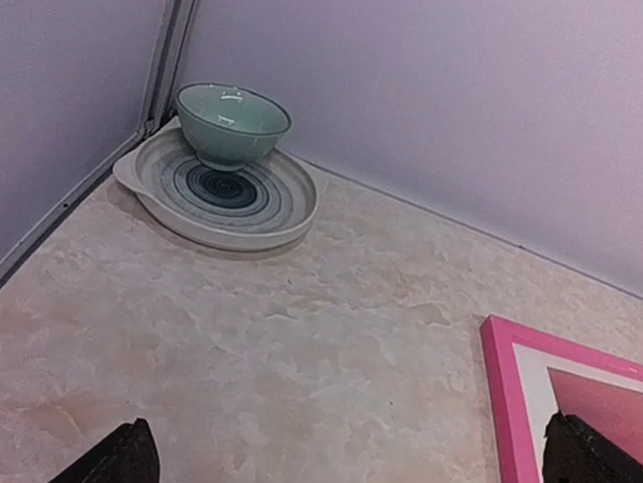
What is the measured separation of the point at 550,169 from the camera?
0.565 m

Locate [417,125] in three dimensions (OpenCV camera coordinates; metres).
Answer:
(0.117, -0.142, 0.559)

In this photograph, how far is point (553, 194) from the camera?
0.584 meters

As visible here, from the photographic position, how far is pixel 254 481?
25.1 centimetres

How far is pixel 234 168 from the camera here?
47.2 centimetres

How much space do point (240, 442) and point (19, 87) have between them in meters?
0.293

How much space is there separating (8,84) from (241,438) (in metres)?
0.289

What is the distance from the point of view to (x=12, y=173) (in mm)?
321

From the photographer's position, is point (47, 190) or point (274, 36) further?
point (274, 36)

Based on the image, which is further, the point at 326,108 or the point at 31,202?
the point at 326,108

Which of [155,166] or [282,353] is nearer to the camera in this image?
[282,353]

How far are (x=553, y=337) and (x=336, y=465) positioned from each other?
276 mm

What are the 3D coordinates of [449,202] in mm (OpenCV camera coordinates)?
(171, -51, 612)

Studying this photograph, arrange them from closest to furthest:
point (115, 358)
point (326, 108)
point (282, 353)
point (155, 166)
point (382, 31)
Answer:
point (115, 358) < point (282, 353) < point (155, 166) < point (382, 31) < point (326, 108)

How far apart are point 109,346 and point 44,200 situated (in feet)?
0.624

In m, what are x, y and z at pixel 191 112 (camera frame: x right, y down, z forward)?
(-0.121, -0.117, 0.411)

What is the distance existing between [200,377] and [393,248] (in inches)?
10.38

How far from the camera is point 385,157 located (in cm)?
58.9

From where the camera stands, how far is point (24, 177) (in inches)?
13.45

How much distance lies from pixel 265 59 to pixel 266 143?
0.514ft

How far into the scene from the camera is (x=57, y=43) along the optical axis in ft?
1.020

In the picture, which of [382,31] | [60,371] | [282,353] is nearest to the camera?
[60,371]

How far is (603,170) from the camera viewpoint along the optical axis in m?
0.553
